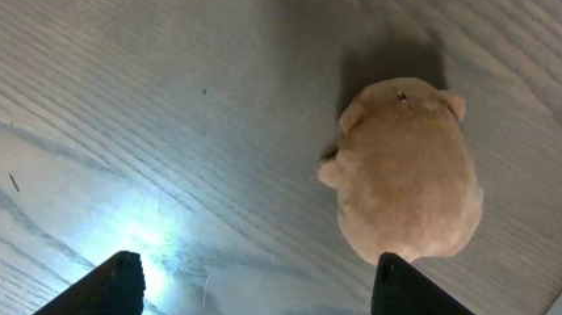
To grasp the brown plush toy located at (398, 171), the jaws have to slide right.
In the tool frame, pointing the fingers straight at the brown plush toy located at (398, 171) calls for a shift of 7.6cm to the right and 4.6cm down.
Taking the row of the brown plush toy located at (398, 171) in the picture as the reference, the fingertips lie below it.
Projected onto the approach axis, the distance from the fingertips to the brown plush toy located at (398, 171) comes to 11.6cm.
